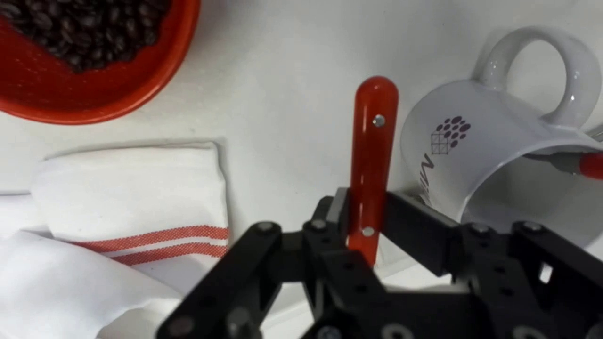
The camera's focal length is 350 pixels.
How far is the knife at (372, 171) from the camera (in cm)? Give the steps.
Physical size ≈ 1.7 cm
Opposite edges: (350, 170), (389, 173)
Size in the image = √((389 − 350)² + (173 − 170)²) = 39 px
Depth = focal length × physical size ÷ size in the image = 350 × 1.7 ÷ 39 = 15.3 cm
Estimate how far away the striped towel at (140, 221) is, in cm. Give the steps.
Physical size ≈ 14.0 cm
Opposite edges: (47, 227), (227, 216)
Size in the image = √((227 − 47)² + (227 − 216)²) = 180 px
Depth = focal length × physical size ÷ size in the image = 350 × 14.0 ÷ 180 = 27.2 cm
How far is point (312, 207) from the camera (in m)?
0.29
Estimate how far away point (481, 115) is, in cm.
19.1
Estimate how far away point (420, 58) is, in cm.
23.0
